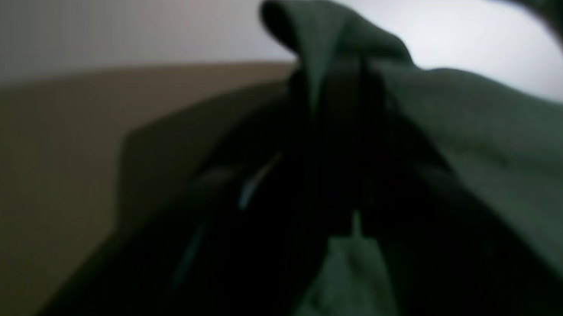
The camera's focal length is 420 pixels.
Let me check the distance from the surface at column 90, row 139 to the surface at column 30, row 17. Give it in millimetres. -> 29 mm
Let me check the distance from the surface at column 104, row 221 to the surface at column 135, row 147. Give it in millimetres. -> 18 mm
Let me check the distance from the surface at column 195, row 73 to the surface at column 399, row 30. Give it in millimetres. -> 90 mm
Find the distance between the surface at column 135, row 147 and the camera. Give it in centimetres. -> 10.5 cm
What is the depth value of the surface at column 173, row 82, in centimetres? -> 11.2 cm
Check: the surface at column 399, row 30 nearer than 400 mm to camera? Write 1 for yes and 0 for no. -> 1
